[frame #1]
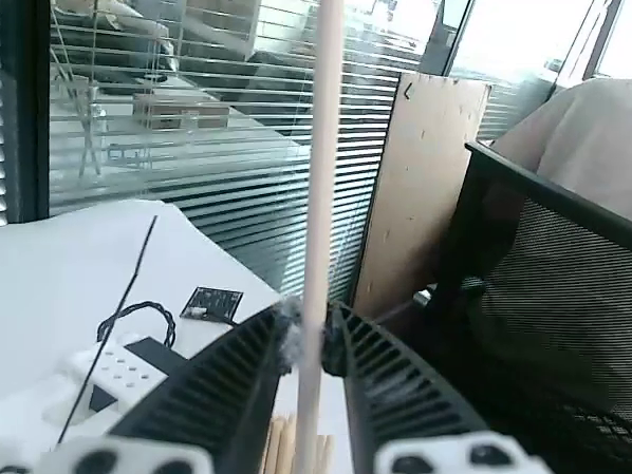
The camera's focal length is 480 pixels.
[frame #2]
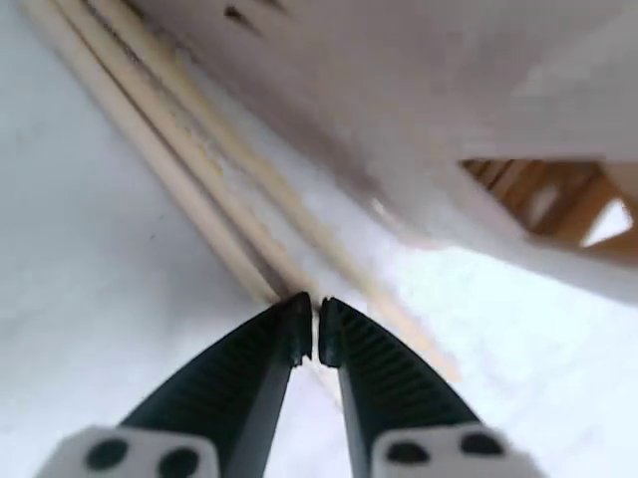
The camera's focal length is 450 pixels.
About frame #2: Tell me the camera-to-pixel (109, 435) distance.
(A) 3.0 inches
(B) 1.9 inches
(A) 3.0 inches
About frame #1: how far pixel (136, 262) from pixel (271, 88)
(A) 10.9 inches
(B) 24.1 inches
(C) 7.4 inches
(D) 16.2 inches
(D) 16.2 inches
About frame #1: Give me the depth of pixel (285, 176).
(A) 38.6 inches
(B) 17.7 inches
(A) 38.6 inches
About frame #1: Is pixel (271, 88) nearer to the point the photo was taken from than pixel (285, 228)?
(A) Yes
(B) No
(A) Yes
